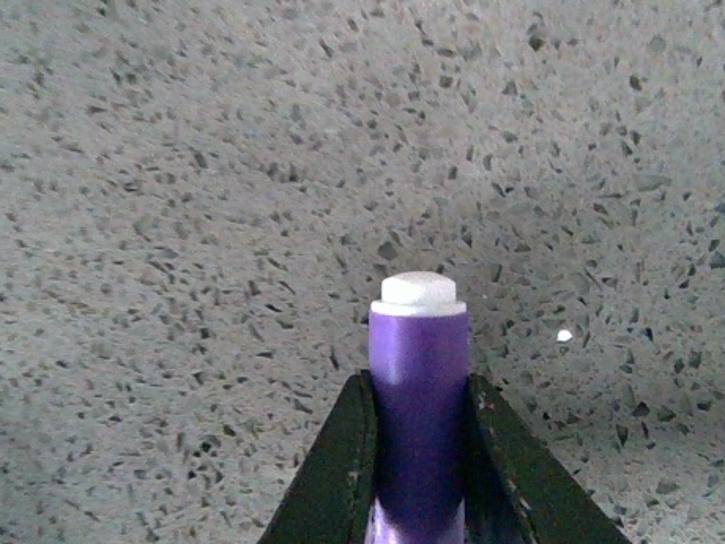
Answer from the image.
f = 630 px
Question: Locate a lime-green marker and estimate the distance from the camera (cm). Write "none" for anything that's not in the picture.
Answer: none

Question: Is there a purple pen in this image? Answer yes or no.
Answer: yes

